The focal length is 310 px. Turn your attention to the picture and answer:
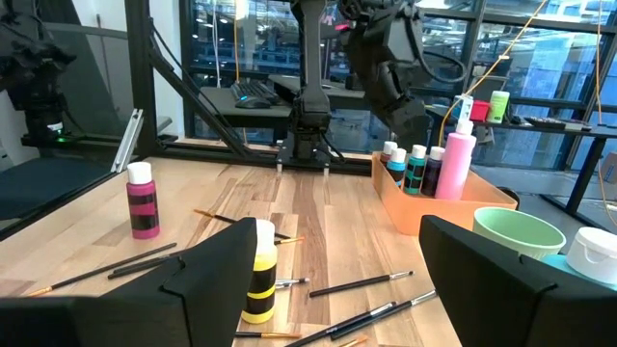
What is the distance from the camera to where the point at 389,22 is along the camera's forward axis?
0.405 meters

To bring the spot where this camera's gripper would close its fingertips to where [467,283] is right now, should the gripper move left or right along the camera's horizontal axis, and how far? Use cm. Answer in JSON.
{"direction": "right", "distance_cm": 2.9}

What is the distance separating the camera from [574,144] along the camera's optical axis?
11.389ft

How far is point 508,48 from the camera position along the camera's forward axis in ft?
10.111

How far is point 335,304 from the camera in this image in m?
0.337

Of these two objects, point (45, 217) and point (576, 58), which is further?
point (576, 58)

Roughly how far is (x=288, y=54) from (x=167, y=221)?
119.68 inches

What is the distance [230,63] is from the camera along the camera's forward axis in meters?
3.268

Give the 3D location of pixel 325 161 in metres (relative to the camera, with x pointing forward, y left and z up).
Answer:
(0.732, -0.026, 0.027)

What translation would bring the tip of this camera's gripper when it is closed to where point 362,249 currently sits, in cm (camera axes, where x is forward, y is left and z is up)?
(33.5, -5.8, -9.0)

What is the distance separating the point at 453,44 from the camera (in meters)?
3.458

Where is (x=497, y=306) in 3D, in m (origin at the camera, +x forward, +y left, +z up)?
(0.069, -0.041, -0.030)

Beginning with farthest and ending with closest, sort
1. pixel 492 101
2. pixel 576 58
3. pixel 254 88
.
1. pixel 576 58
2. pixel 492 101
3. pixel 254 88

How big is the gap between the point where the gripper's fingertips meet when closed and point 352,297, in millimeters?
271

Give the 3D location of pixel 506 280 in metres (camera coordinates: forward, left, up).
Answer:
(0.066, -0.041, -0.023)

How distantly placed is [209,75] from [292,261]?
10.889ft

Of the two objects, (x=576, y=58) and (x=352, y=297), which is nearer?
(x=352, y=297)

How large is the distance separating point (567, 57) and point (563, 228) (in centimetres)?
210.5

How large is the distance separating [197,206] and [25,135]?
1.740 ft

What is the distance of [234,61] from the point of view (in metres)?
3.264

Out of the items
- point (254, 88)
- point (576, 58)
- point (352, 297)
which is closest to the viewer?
point (352, 297)

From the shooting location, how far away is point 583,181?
104.26 inches

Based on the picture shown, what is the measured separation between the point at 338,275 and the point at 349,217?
16.1 cm

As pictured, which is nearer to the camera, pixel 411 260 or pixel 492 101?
pixel 411 260

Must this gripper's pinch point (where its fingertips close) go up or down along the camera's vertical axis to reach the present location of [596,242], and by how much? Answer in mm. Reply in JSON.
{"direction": "down", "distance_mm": 22}

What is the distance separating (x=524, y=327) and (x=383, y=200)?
535 mm

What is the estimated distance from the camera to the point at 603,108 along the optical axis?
134.45 inches
